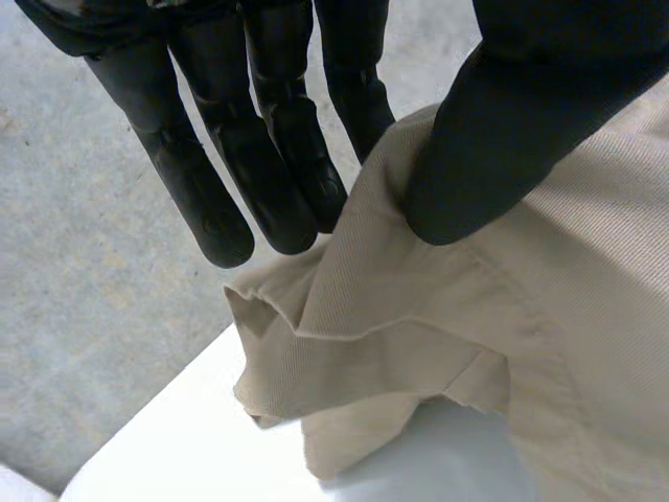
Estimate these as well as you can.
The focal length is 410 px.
**Question:** Depth to the spot at <157, 201>, please. Give it in mm.
**Answer:** 604 millimeters

**Question:** In three-dimensional space, how far apart are the spot at <157, 201> and the spot at <234, 378> in mm?
**Answer:** 286 millimeters

**Question:** Estimate the camera's range to the spot at <234, 378>. Give it in mm.
**Answer:** 509 millimeters

**Question:** How much distance separates the camera from the spot at <143, 207> in mm?
**Answer:** 598 millimeters

